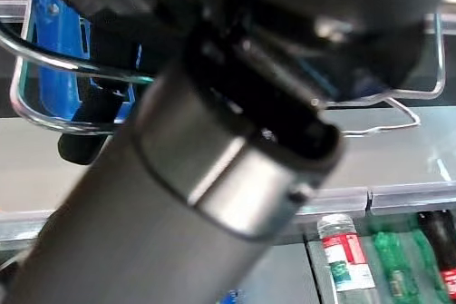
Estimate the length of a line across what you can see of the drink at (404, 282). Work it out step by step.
Real span ≈ 5.8 cm
Opposite edges: (389, 288), (413, 279)
Span in pixels = √((413 - 389)² + (288 - 279)²) = 26 px
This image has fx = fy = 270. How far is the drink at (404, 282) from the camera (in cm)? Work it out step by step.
Distance from the camera = focal length × real span / span in pixels = 270 × 5.8 / 26 = 60.2 cm
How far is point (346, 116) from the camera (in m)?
0.89
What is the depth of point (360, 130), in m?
0.87
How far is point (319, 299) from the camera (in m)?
0.64
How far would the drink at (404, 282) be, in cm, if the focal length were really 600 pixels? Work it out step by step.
Distance from the camera = focal length × real span / span in pixels = 600 × 5.8 / 26 = 133.8 cm
